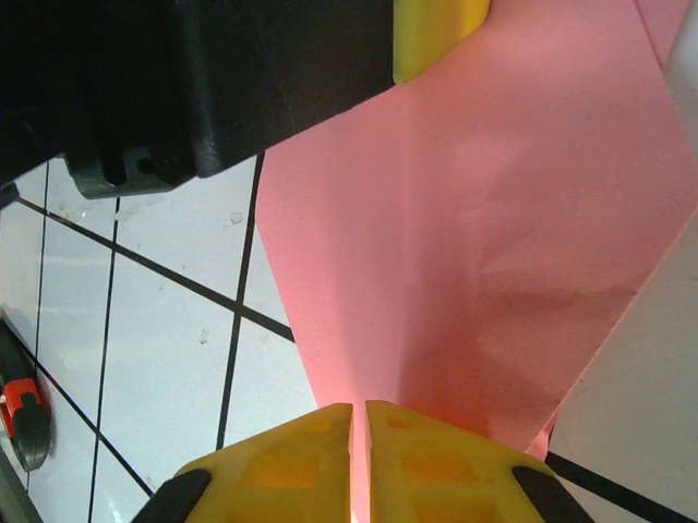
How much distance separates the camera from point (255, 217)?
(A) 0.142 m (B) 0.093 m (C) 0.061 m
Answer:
(A)
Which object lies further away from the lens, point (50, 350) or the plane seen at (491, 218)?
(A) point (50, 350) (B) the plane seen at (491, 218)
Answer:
(A)
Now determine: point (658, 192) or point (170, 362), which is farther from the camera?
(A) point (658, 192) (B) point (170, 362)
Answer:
(B)
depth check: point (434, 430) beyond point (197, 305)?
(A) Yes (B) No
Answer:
(B)
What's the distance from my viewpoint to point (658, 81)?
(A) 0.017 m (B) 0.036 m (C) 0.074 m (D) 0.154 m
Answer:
(C)
